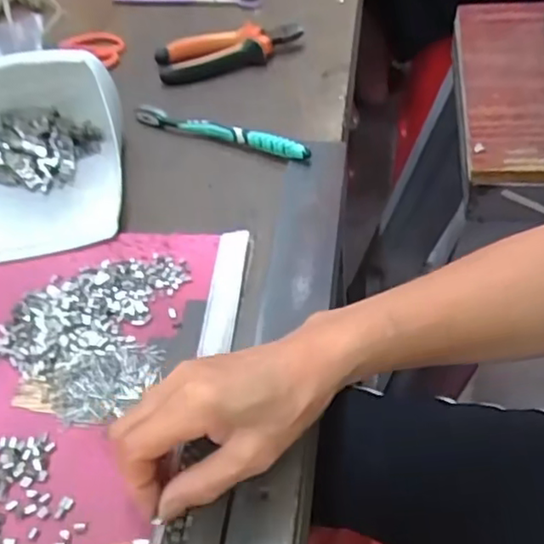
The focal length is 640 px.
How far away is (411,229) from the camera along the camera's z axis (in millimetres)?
1073

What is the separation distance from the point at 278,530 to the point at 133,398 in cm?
12.8

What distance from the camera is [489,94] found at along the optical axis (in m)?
0.653

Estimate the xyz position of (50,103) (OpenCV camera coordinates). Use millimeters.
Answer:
(-204, -155, 603)

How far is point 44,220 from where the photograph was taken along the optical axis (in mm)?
540

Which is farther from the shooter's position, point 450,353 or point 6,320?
point 6,320

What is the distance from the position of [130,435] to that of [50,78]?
0.371 m

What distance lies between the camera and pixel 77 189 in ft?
1.855

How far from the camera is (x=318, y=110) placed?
623mm

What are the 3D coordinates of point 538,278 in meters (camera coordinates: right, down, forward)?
(0.155, 0.004, 0.366)

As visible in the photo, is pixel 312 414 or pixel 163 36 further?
pixel 163 36

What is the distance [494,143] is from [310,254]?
9.49 inches

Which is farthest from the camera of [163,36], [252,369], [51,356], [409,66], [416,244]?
[409,66]

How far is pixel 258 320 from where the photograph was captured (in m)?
0.460

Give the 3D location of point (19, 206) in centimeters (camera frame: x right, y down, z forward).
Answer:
(-21.7, -5.5, 55.9)

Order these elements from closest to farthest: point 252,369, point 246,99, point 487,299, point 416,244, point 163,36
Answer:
point 252,369 → point 487,299 → point 246,99 → point 163,36 → point 416,244

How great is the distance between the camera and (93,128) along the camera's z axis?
1.970 ft

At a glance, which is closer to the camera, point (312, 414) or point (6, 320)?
point (312, 414)

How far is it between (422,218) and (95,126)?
1.999 ft

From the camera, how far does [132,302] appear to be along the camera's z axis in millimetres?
465

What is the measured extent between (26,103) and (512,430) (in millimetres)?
523

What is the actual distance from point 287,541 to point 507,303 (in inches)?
7.36

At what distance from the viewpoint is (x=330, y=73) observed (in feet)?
2.162
